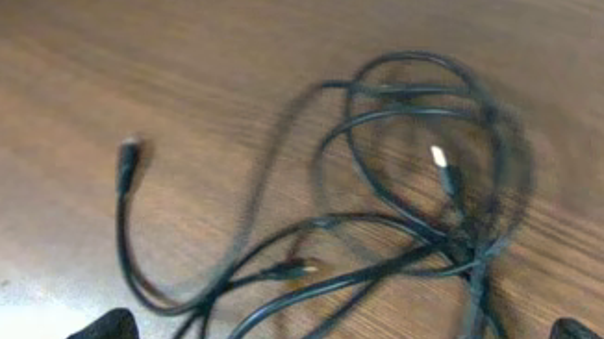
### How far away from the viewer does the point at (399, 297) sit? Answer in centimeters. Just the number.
35.6

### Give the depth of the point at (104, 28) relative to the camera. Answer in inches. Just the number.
22.8

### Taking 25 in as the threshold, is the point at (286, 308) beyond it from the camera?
No.

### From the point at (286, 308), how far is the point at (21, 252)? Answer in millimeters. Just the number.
248

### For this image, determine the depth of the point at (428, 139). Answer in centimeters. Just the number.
38.7

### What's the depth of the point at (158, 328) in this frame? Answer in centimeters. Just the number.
42.1

